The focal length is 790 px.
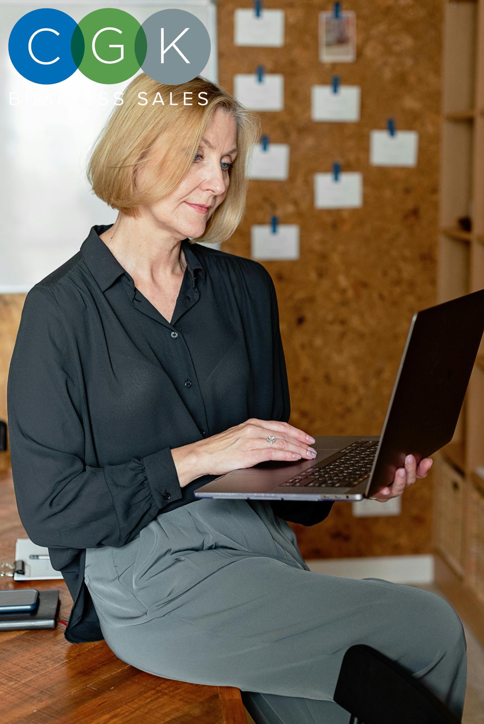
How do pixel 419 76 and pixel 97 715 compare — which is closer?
pixel 97 715

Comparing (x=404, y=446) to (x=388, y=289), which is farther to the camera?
(x=388, y=289)

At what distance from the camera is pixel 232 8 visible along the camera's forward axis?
291 cm

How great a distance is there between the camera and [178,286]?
67.6 inches

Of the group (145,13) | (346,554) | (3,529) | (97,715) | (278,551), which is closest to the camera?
(97,715)

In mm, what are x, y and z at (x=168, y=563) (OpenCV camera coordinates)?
(-129, 355, 1390)

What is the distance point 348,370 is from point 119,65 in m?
1.47

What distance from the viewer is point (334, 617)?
128 cm

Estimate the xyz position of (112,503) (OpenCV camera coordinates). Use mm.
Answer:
(-227, 247, 1379)

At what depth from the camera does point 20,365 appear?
4.62ft

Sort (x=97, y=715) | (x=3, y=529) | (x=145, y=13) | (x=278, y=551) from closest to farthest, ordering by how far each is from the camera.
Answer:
(x=97, y=715)
(x=278, y=551)
(x=3, y=529)
(x=145, y=13)

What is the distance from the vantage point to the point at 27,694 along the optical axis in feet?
4.35

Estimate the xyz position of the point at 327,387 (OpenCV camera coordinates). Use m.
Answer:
(0.36, 0.11, 3.27)

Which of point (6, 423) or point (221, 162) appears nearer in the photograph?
point (221, 162)

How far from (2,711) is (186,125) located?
1.10m

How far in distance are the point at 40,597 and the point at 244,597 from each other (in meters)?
0.59

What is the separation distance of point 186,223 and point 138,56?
4.77ft

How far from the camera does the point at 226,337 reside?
5.54ft

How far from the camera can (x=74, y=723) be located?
1.24 metres

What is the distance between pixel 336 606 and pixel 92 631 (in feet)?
1.70

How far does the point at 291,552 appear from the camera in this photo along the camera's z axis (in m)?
1.56

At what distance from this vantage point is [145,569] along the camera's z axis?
1.39m

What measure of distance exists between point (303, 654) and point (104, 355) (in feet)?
2.08
